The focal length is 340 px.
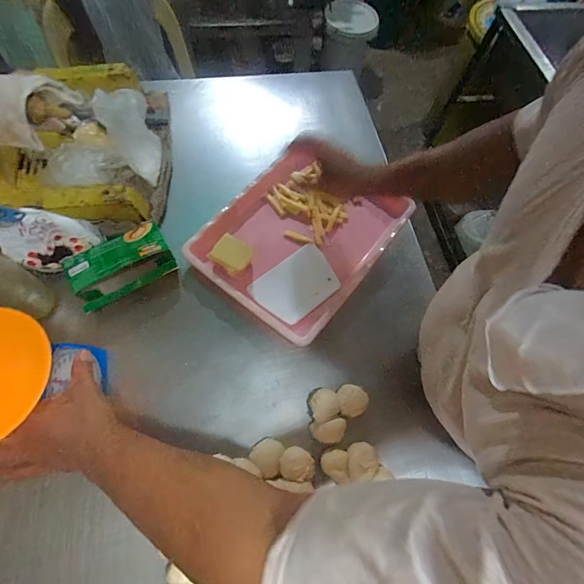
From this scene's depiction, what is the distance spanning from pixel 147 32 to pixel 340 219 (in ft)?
3.443

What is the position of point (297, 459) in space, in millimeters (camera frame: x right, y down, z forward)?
(7, 241, 490)

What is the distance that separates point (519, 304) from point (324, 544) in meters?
0.178

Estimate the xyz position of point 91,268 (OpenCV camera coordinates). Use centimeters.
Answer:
(-32.2, -3.8, 54.6)

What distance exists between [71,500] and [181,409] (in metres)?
0.242

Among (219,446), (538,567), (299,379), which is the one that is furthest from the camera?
(299,379)

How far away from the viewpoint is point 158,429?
1.622ft

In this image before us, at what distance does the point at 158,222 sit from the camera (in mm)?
639

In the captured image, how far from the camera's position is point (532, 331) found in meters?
0.164

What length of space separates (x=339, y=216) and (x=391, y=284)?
185 millimetres

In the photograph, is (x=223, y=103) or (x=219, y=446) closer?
(x=219, y=446)

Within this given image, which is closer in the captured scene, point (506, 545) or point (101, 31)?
point (506, 545)

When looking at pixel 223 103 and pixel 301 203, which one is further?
pixel 223 103

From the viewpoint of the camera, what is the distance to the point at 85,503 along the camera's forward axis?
0.542m

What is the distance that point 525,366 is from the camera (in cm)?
16.0

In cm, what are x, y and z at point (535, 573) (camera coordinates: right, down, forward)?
(9.3, 10.8, 13.0)

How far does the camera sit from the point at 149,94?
2.523ft

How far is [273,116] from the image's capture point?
94.0cm

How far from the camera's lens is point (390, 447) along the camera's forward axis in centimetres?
51.4

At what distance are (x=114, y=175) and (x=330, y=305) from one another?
46.2 centimetres

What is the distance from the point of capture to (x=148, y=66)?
1.275 metres

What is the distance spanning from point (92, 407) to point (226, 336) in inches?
8.77

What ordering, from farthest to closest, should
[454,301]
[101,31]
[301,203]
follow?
[101,31] → [301,203] → [454,301]
